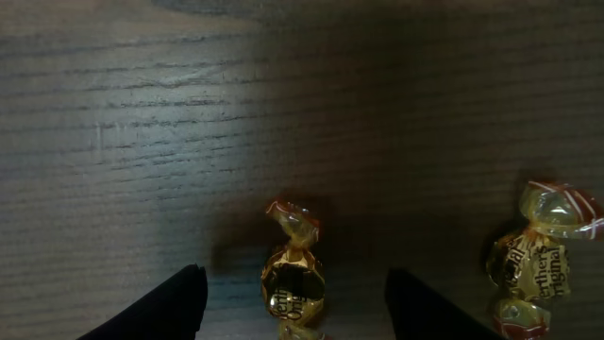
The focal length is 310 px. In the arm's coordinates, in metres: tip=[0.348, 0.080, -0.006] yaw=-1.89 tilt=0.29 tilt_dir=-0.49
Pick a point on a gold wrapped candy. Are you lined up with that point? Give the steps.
Gold wrapped candy: at (293, 278)
Where the gripper would land: (301, 267)
Gap right in the image ≈ -0.003 m
Gap up in the image ≈ 0.001 m
Image right, in the arm's axes = (cos(yaw), sin(yaw)) = (cos(-1.89), sin(-1.89)) = (-0.314, -0.949)
Image up, in the arm's axes = (-sin(yaw), cos(yaw)) = (0.949, -0.314)
Move = gap right × image right + gap up × image up = -0.003 × (-0.314, -0.949) + 0.001 × (0.949, -0.314) = (0.002, 0.003) m
New position = tip + move = (0.348, 0.080) + (0.002, 0.003) = (0.350, 0.083) m
Length of the move = √(0.002² + 0.003²) = 0.004 m
Lined up (within 0.02 m)? 0.004 < 0.02, so yes
